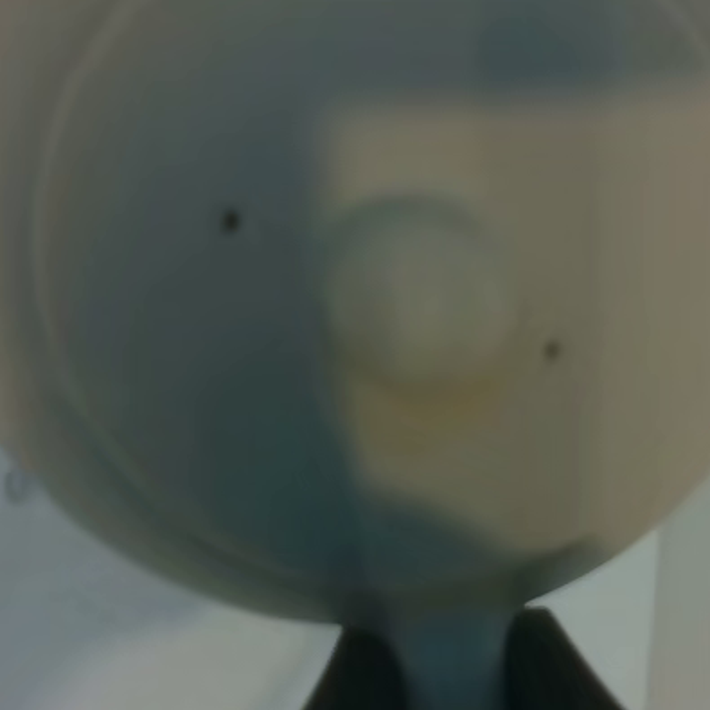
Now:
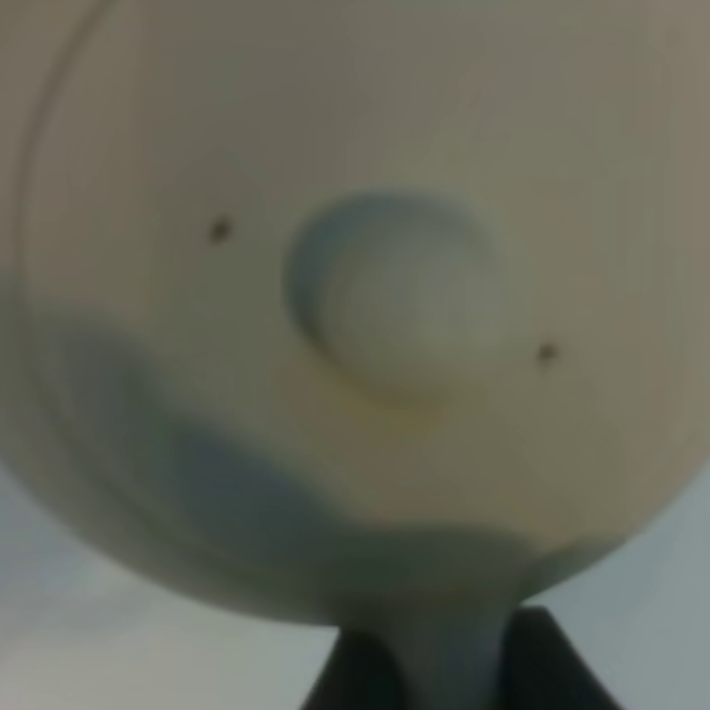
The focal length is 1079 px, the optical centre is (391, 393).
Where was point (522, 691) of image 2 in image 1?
on the gripper
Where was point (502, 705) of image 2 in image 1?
on the gripper
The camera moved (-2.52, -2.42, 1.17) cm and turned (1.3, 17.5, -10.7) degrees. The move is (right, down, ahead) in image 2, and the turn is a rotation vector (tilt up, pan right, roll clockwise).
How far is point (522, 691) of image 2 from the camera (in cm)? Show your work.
Same point in image 1: it moves with the camera, so can't triangulate
Estimated depth ≈ 9.8 cm
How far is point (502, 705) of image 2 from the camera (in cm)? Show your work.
Same point in image 1: it moves with the camera, so can't triangulate
Estimated depth ≈ 10.6 cm
